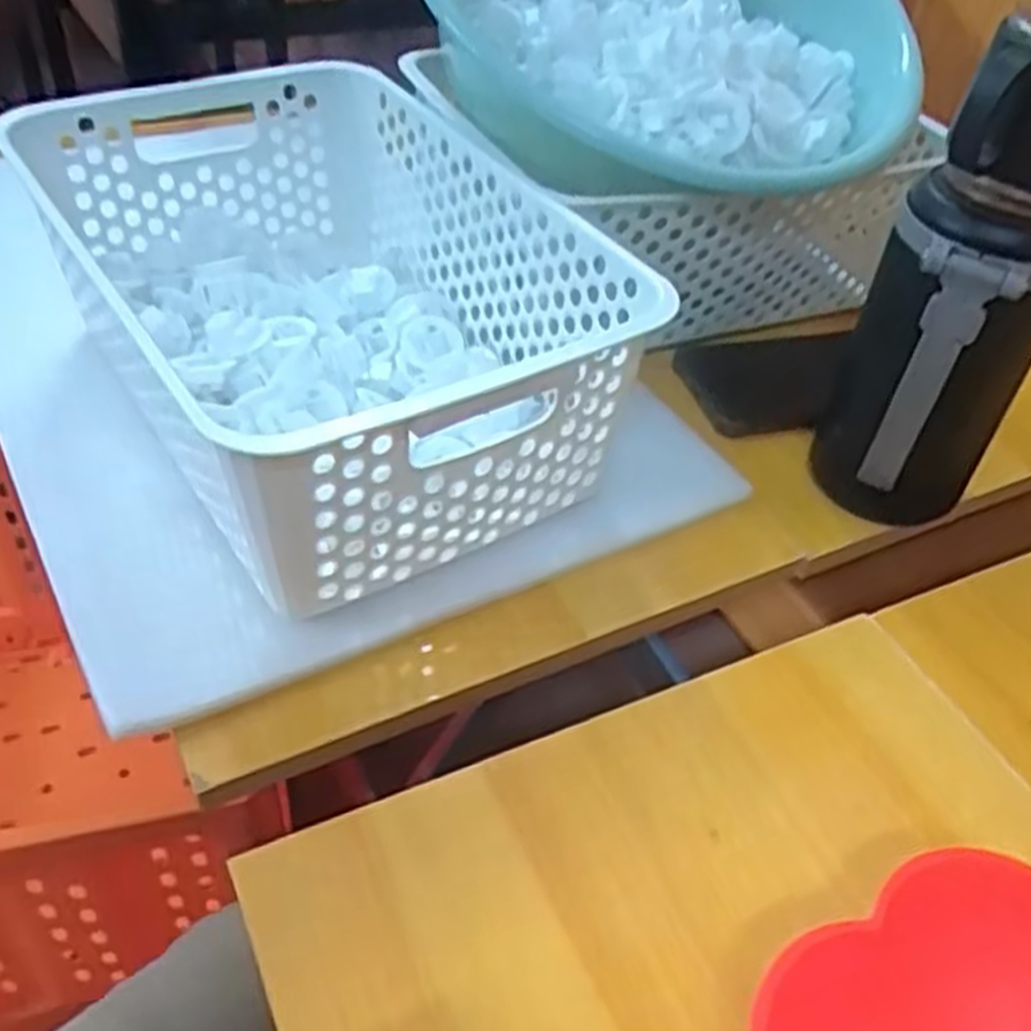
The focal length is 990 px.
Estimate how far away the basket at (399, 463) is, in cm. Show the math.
Edges: (226, 73), (526, 530)
True size ≈ 27.7 cm
Apparent size = √((526 - 226)² + (530 - 73)²) = 547 px
Distance from the camera = focal length · true size / apparent size = 990 · 27.7 / 547 = 50.1 cm
